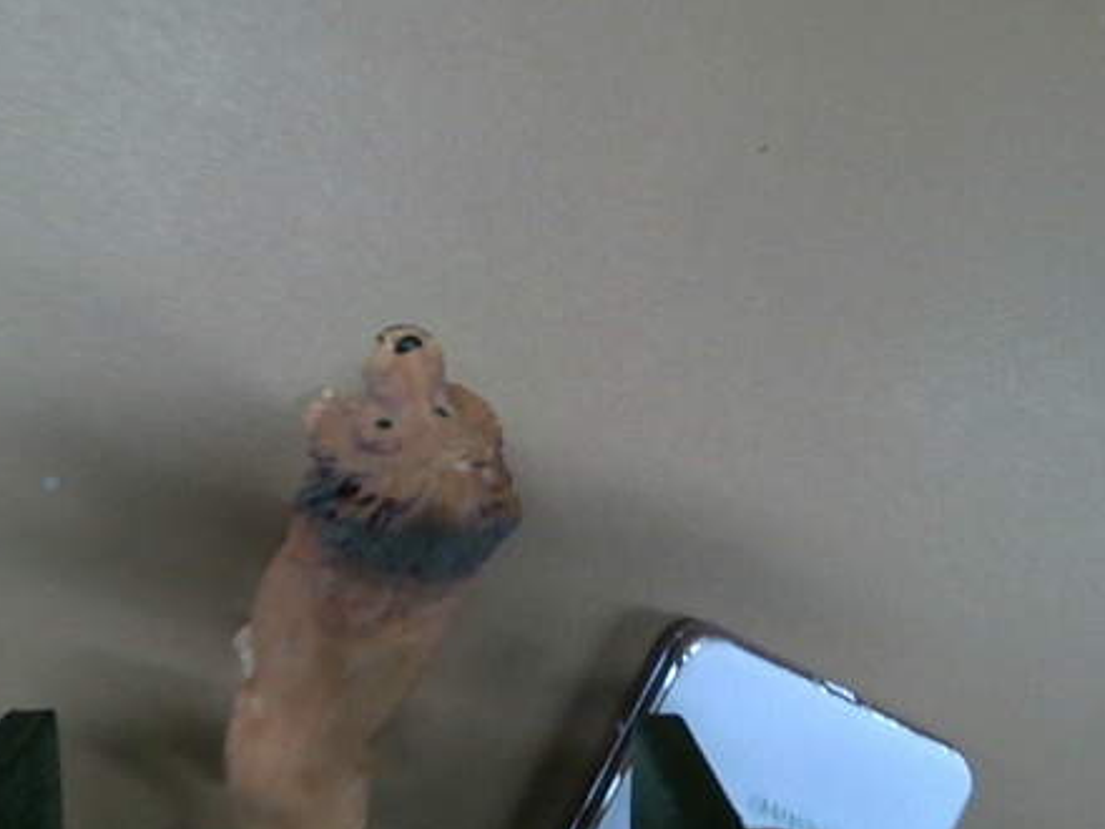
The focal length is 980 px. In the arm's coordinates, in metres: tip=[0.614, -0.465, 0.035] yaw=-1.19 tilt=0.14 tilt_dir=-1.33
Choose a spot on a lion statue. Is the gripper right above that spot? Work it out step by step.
Lion statue: pixel (365, 621)
Going straight down, the gripper lands at: (348, 735)
Error right in the picture ≈ 0.003 m
Error up in the picture ≈ 0.023 m
Picture right, in the arm's axes = (cos(yaw), sin(yaw)) = (cos(-1.19), sin(-1.19)) = (0.372, -0.928)
Picture up, in the arm's axes = (-sin(yaw), cos(yaw)) = (0.928, 0.372)
Move = error right × picture right + error up × picture up = 0.003 × (0.372, -0.928) + 0.023 × (0.928, 0.372) = (0.022, 0.006) m
New position = tip + move = (0.614, -0.465) + (0.022, 0.006) = (0.636, -0.459) m
Length of the move = √(0.022² + 0.006²) = 0.023 m
Lined up (within 0.02 m)? 0.023 ≥ 0.02, so no
